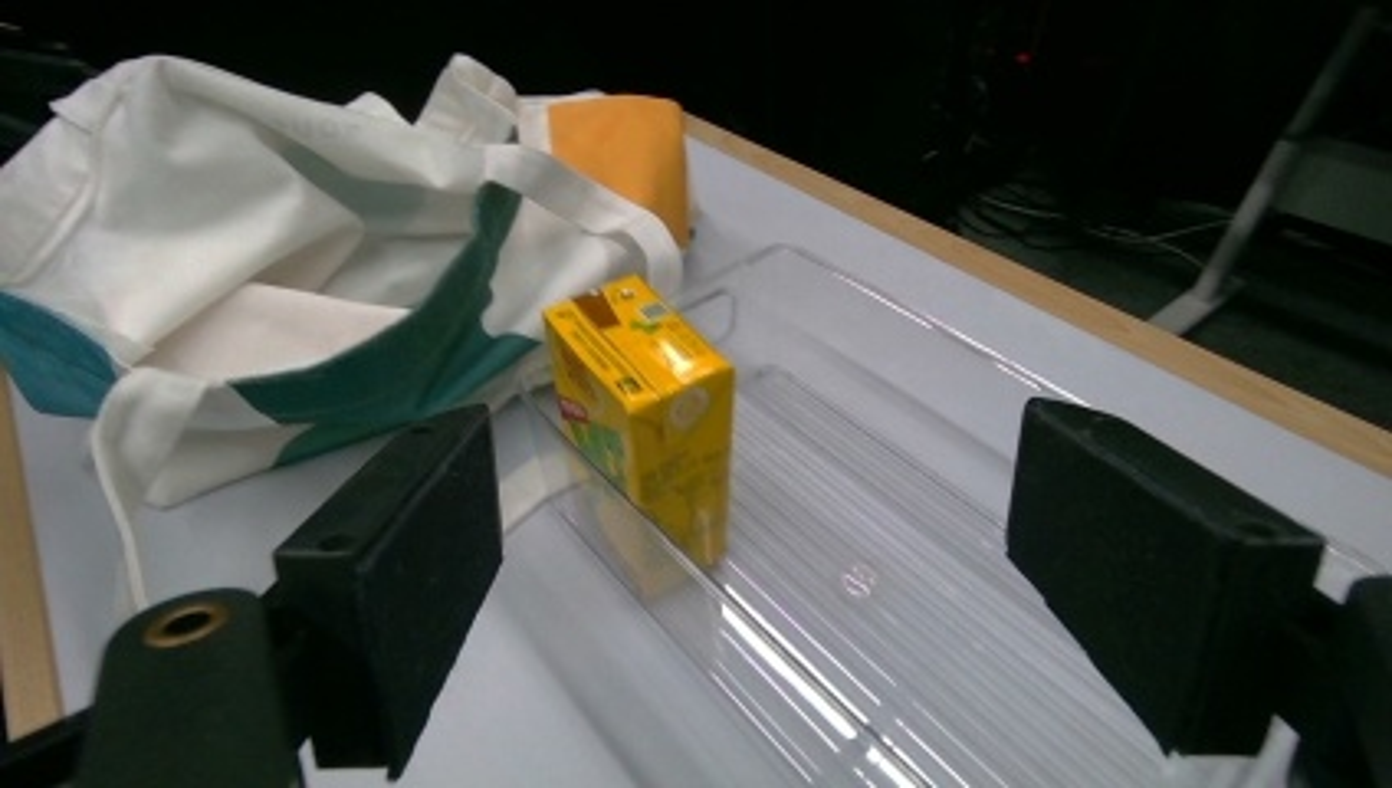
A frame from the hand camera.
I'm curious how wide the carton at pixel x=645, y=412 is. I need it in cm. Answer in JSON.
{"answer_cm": 8.9}

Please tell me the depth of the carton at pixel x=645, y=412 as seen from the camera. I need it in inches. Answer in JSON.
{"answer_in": 8.8}

